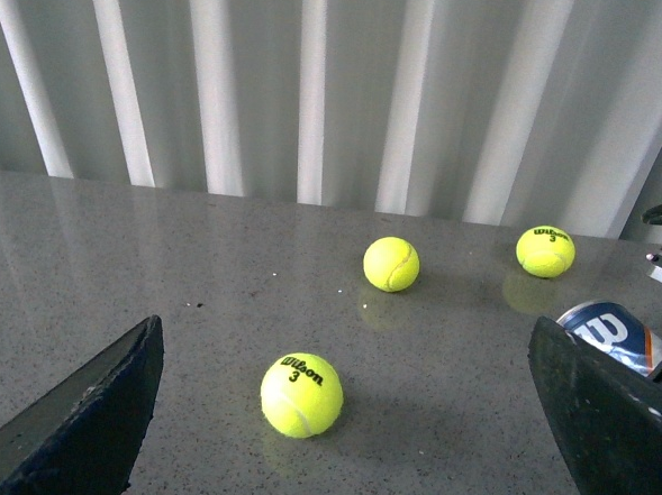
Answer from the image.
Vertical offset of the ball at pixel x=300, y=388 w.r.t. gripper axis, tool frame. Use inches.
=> 8.1 inches down.
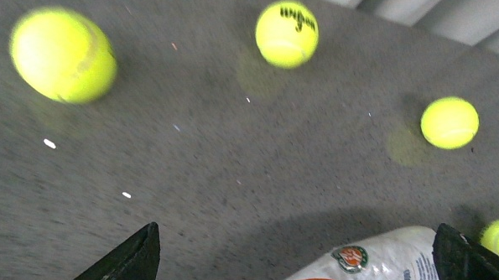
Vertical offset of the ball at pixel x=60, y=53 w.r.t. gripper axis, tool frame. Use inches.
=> 0.8 inches up.
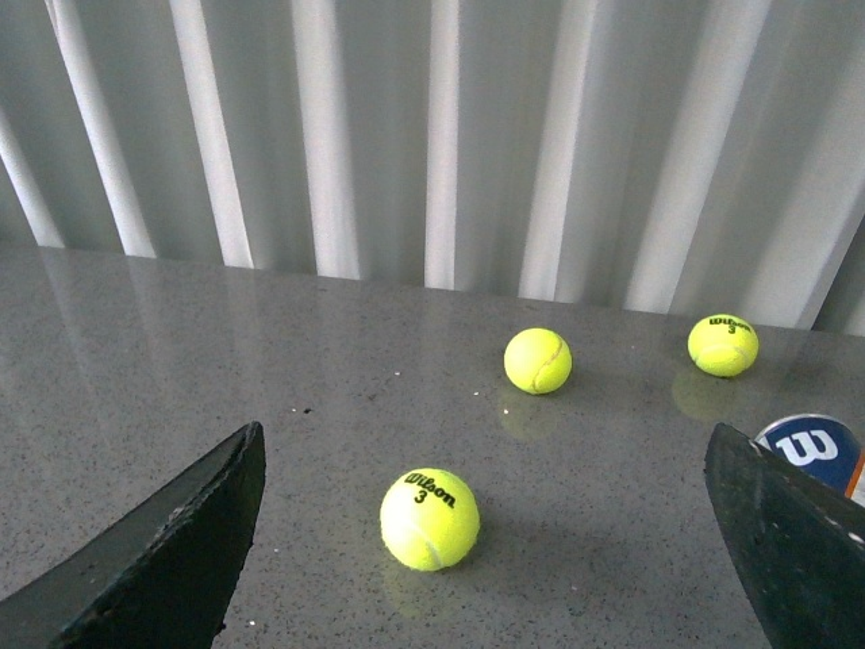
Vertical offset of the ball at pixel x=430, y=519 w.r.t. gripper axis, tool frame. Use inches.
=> 8.3 inches down.
